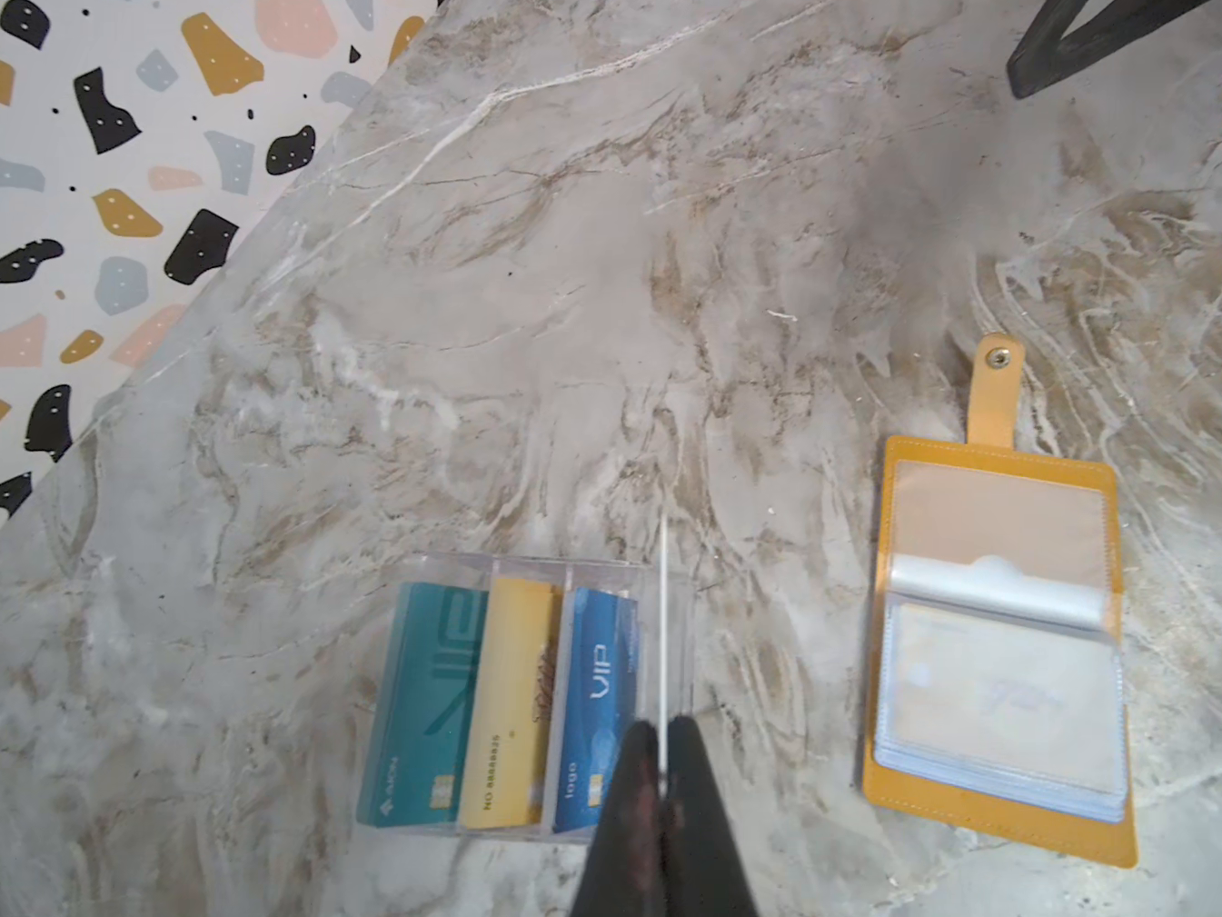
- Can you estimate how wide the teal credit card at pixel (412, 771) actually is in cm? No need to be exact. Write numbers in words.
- Four centimetres
